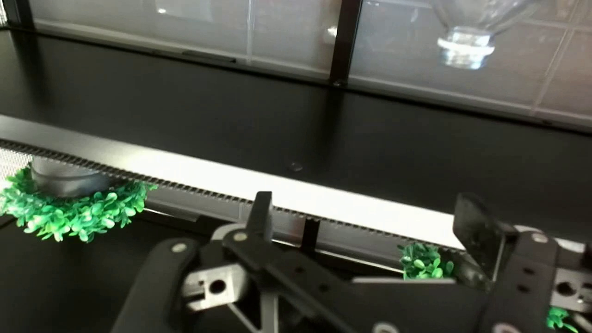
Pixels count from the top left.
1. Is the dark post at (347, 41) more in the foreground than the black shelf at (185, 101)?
No
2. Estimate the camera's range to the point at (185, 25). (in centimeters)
50.2 cm
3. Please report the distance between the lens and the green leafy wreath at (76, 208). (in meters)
0.338 m
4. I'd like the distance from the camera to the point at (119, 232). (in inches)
23.4 in
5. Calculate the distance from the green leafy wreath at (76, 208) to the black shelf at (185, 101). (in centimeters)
15.3 cm
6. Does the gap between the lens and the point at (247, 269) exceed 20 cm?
No
